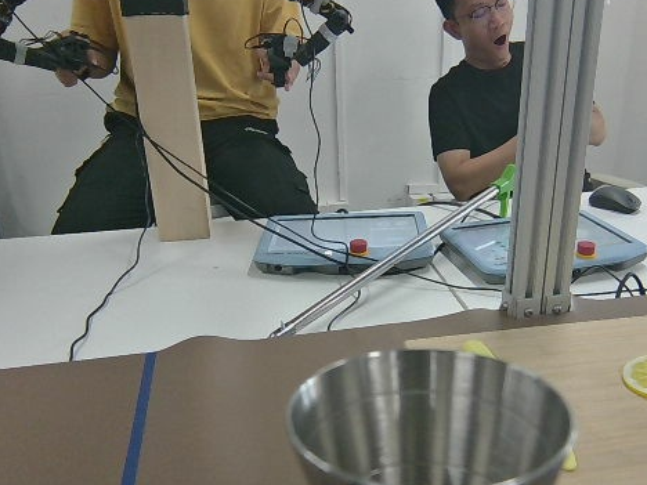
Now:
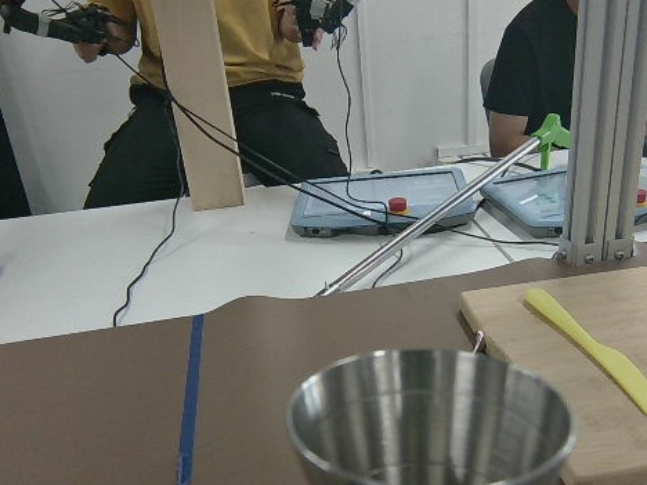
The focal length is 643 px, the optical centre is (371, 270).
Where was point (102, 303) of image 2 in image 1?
[61, 333]
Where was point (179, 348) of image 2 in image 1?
[129, 386]
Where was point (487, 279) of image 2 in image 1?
[432, 328]
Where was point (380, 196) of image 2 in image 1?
[343, 237]
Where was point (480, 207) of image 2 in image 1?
[439, 251]
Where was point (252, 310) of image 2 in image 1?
[204, 350]
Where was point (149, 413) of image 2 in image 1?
[95, 450]
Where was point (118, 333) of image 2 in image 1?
[72, 368]
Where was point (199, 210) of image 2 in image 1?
[165, 241]
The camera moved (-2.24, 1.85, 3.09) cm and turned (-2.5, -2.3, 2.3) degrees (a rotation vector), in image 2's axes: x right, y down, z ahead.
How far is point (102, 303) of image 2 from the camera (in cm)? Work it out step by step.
Match in image 1: (61, 333)
Lens distortion: small
Corrected for the turn = (61, 333) rotated by (2.5, 2.3, -2.3) degrees = (95, 315)
Shift in y = 315 - 303 = 12 px
Pixels from centre = 315 - 270 = 45 px
Depth = (focal length * move down - pixels from centre * move ahead) / shift = (643 * 1.85 - 45 * 3.09) / 12 = (1189.55 - 139.05) / 12 = 1050.5 / 12 = 87.5 cm
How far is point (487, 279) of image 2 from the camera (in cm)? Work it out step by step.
Match in image 1: (432, 328)
Lens distortion: small
Corrected for the turn = (432, 328) rotated by (2.5, 2.3, -2.3) degrees = (460, 297)
Shift in x = 460 - 487 = -27 px
Pixels from centre = 460 - 371 = 89 px
Depth = (focal length * move right - pixels from centre * move ahead) / shift = (643 * (-2.24) - 89 * 3.09) / (-27) = (-1440.32 - 275.01) / (-27) = -1715.33 / (-27) = 63.5 cm
